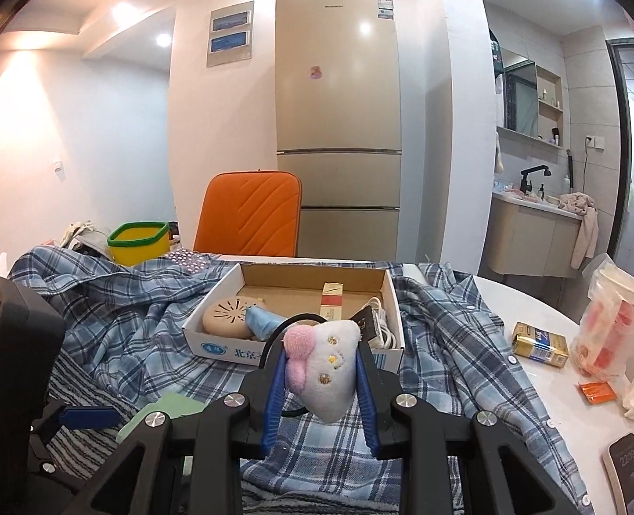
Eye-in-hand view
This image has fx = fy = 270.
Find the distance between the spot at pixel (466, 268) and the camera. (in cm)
124.7 cm.
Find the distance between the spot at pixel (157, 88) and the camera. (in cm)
250.0 cm.
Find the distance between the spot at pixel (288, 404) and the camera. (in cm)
21.7 cm.
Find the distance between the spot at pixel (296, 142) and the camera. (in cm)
106.1 cm.
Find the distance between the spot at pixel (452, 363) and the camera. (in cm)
25.2 cm.
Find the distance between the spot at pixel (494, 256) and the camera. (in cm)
125.0 cm.
